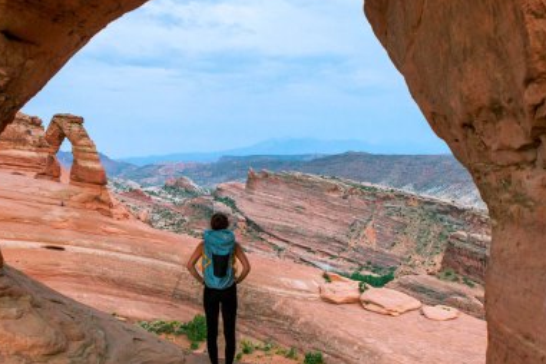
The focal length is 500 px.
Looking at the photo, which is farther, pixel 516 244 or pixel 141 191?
pixel 141 191

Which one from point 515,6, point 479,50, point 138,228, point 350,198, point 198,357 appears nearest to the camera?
point 515,6

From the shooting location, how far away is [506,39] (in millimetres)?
3186

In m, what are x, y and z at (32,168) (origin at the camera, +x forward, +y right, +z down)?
(27.04, -13.45, -0.76)

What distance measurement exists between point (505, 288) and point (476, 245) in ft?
91.7

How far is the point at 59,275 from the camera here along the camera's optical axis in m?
14.0

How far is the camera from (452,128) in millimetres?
4621

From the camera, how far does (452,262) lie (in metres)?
29.8

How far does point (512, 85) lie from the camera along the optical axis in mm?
3295

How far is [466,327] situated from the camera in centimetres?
1582

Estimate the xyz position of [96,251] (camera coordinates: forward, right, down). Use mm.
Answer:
(15898, -5738, 2256)

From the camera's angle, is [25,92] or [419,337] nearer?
[25,92]

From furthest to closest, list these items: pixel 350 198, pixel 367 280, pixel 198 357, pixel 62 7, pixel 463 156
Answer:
pixel 350 198
pixel 367 280
pixel 198 357
pixel 62 7
pixel 463 156

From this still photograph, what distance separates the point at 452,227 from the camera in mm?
39542

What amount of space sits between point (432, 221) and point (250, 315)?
28705 mm

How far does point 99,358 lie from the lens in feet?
18.8

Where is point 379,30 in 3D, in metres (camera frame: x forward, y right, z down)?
(6.47, 1.37, -1.97)

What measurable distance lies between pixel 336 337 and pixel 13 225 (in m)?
10.8

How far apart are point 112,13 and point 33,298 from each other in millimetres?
3693

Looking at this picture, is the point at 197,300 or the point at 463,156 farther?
the point at 197,300

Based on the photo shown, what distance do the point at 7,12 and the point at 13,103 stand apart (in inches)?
43.5

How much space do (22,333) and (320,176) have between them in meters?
40.4

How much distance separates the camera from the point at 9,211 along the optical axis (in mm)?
16566
